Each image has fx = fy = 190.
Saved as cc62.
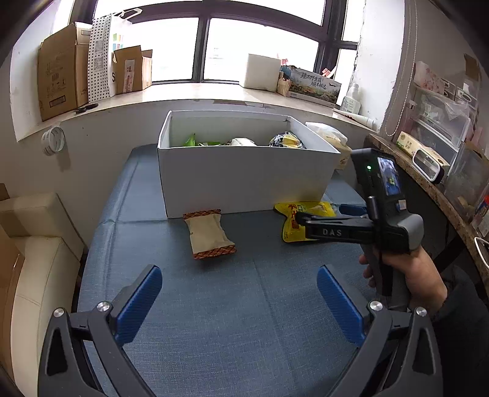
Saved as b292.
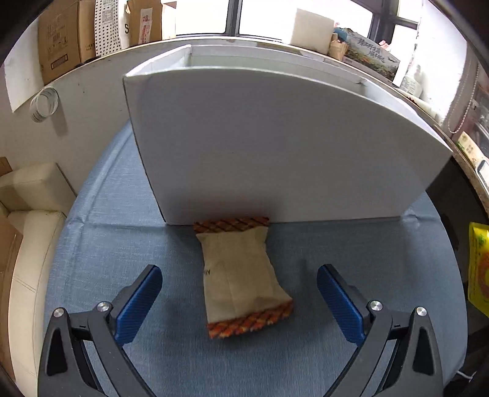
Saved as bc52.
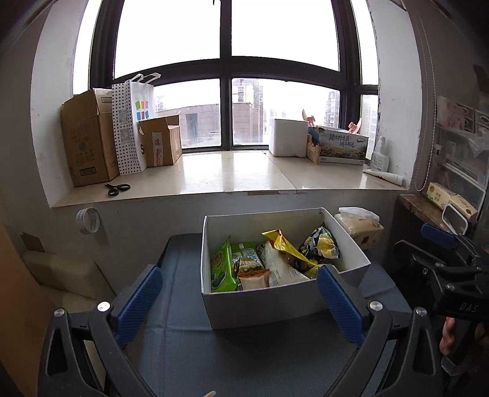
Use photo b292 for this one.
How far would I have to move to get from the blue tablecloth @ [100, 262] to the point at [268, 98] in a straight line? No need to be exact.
About 7 in apart.
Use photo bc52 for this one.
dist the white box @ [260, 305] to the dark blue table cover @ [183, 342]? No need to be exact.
Approximately 6 in.
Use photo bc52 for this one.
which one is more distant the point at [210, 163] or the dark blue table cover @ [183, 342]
The point at [210, 163] is deeper.
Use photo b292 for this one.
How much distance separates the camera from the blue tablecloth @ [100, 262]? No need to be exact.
It's about 5 in away.
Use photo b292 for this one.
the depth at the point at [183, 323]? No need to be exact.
It's 4 in away.
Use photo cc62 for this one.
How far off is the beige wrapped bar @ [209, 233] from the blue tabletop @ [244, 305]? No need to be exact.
I'd say 4 in.
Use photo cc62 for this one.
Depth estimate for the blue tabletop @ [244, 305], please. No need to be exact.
Looks like 8 in.
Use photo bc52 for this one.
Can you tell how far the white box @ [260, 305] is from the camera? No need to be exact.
10 in, roughly.
